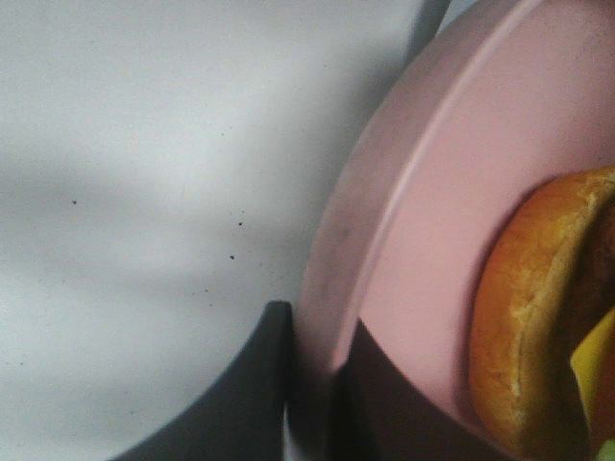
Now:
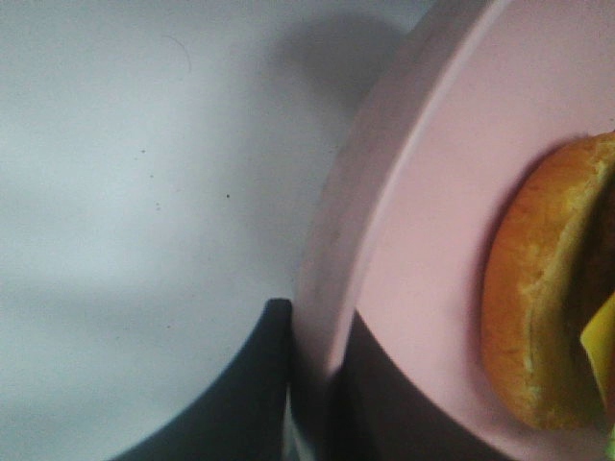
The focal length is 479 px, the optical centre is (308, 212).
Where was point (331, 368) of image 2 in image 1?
moved
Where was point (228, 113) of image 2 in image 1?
[34, 123]
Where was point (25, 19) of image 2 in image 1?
out of view
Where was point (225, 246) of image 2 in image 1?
[65, 288]
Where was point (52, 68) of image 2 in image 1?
out of view
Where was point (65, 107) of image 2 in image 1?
out of view
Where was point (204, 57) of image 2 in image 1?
out of view
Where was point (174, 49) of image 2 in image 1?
out of view
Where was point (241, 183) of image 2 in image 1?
[74, 210]
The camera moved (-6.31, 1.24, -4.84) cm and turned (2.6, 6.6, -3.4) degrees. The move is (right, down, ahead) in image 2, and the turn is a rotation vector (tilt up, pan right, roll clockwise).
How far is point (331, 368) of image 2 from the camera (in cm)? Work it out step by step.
Same point in image 1: it moved, so can't triangulate
Depth by eye: about 8.5 cm
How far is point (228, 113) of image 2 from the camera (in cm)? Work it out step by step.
Same point in image 1: (34, 123)
Lens distortion: small
Without the rotation = (34, 123) rotated by (-2.6, -6.6, 3.4) degrees = (-36, 121)
Disparity in x = -36 - 228 = -264 px
Pixels from centre = -36 - 308 = -344 px
Depth = (focal length * move right - pixels from centre * move ahead) / disparity = (479 * (-6.31) - (-344) * (-4.84)) / (-264) = (-3022.49 - 1664.96) / (-264) = -4687.45 / (-264) = 17.8 cm
